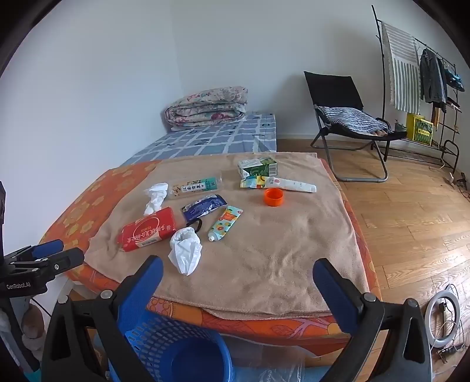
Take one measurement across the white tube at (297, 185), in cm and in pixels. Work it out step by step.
Physical size ≈ 13.9 cm
Opposite edges: (264, 182), (316, 187)
Size in the image = √((316 − 264)² + (187 − 182)²) = 52 px
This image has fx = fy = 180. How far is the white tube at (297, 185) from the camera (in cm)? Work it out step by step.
Distance = focal length × physical size ÷ size in the image = 180 × 13.9 ÷ 52 = 48.1 cm
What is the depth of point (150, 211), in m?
0.400
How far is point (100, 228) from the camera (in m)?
0.416
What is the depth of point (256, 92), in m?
1.615
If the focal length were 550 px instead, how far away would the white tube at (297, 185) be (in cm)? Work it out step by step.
Distance = focal length × physical size ÷ size in the image = 550 × 13.9 ÷ 52 = 147.0 cm
